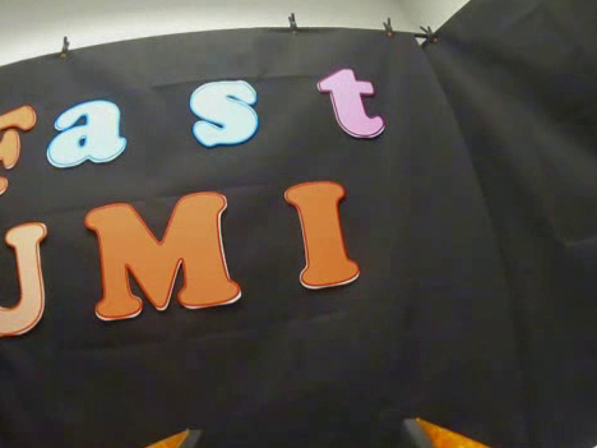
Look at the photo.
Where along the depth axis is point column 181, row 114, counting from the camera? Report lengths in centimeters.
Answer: 121.4 cm
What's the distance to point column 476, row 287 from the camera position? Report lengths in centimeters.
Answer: 121.8 cm
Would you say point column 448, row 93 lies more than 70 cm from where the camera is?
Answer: yes
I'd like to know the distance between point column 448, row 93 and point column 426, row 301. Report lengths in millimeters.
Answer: 924 mm
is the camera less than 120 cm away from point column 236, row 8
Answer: no
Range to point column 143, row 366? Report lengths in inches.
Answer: 38.6 in
